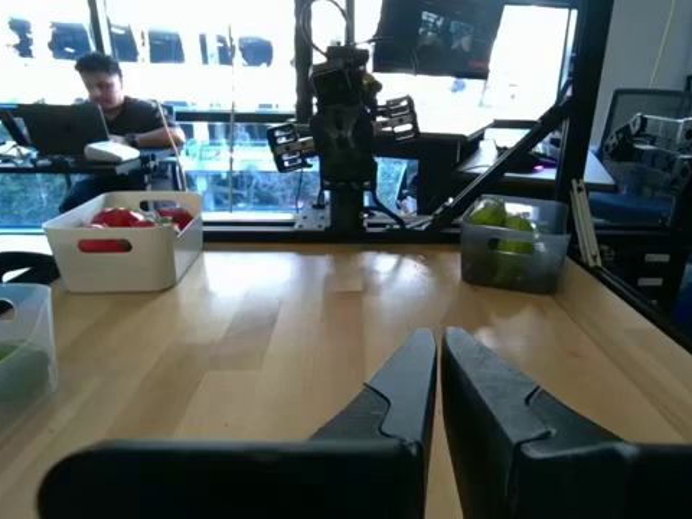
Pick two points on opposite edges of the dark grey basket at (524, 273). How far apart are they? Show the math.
Actual size ≈ 13.2 cm
Edge pixels: (461, 238), (567, 249)
Size in pixels = sqrt((567 - 461)^2 + (249 - 238)^2) = 107 px
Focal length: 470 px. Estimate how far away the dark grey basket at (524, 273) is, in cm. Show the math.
Depth = focal length * actual size / size in pixels = 470 * 13.2 / 107 = 58.0 cm
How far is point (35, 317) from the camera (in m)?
0.35
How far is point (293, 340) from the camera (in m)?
0.47
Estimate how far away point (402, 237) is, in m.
0.79
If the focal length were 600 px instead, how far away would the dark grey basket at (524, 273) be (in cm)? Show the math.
Depth = focal length * actual size / size in pixels = 600 * 13.2 / 107 = 74.0 cm
